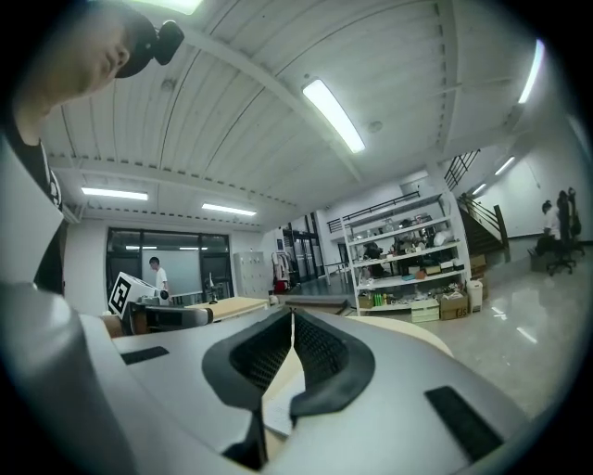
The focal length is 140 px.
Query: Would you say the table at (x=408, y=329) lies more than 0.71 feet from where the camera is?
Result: Yes.
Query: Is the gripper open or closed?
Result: Its fingertips look closed together.
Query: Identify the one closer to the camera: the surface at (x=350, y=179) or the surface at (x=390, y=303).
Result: The surface at (x=390, y=303).
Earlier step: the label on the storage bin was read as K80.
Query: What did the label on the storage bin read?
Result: It read K80.
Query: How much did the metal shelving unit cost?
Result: The photo can't show what the shelving unit cost.
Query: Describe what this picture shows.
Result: A fisheye view from a gripper shows a large white workshop with bright ceiling lights, a cluttered shelving unit, a staircase and a few people.
